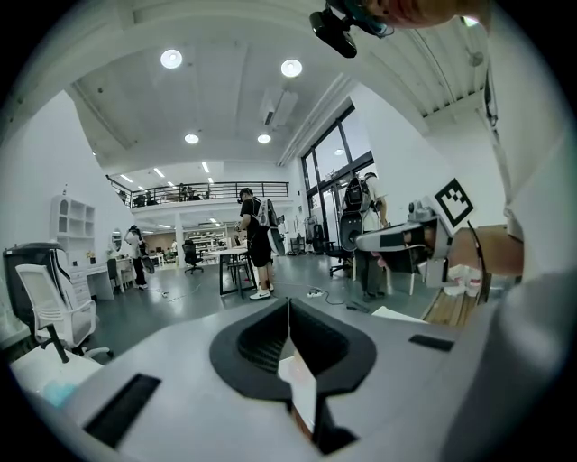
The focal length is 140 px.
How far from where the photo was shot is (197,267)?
14.654 feet

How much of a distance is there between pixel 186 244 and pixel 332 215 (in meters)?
5.55

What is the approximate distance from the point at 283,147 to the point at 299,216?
3.73m

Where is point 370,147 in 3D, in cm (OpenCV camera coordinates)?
(203.6, -206.5, 275.8)

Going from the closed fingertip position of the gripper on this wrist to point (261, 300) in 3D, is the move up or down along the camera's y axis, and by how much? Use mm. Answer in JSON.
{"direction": "down", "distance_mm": 1029}

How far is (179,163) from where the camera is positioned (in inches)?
213.33

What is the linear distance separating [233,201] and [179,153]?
392.9cm

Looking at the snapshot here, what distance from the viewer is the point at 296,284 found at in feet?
8.35

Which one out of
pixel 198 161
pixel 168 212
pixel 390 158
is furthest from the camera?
pixel 198 161

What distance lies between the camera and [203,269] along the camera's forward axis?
15.438ft

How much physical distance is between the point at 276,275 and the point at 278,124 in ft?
18.30

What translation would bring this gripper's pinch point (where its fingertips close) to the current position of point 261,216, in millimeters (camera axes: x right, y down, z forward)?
(-395, -269, 1835)

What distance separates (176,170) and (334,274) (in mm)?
9317

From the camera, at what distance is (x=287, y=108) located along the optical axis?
387.9 cm

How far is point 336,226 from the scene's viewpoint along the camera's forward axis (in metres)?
4.79

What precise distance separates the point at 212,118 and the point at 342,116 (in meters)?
4.95

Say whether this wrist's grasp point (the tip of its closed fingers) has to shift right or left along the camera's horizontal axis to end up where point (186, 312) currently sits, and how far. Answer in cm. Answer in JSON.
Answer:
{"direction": "left", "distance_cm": 151.0}

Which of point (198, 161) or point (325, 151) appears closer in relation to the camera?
point (325, 151)

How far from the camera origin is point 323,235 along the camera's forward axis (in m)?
5.44

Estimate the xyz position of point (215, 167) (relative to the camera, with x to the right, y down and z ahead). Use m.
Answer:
(-4.125, -3.618, 6.802)

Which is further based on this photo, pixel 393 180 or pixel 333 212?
pixel 333 212

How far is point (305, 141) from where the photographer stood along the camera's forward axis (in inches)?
200.07

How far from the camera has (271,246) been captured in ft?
6.35

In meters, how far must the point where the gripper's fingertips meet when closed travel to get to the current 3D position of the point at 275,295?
2.27

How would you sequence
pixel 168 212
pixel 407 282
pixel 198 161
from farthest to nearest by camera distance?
pixel 198 161
pixel 168 212
pixel 407 282

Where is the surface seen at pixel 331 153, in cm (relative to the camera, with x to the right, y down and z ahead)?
(159.7, -288.7, 457.6)
